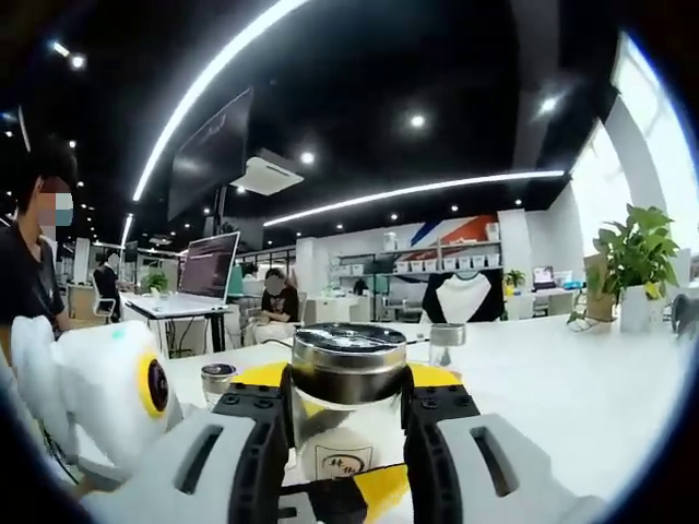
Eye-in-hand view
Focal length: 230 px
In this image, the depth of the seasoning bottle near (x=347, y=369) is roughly 8.4 cm.
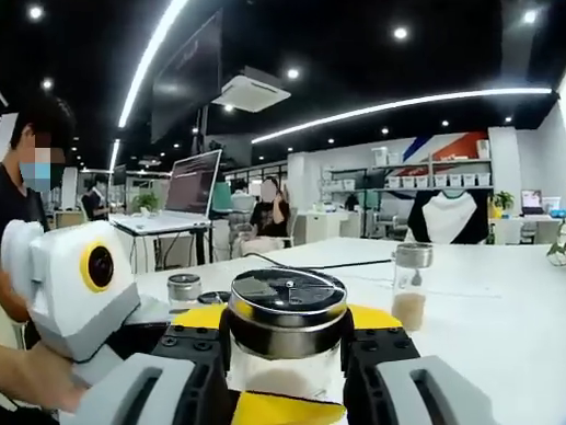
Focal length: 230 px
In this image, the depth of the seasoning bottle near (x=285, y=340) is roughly 8.5 cm.
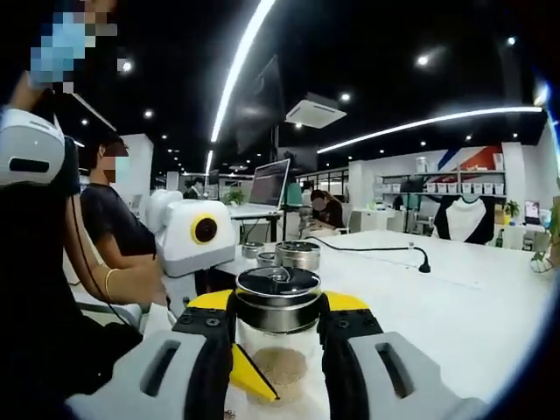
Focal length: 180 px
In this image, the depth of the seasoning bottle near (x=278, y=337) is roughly 8.5 cm.
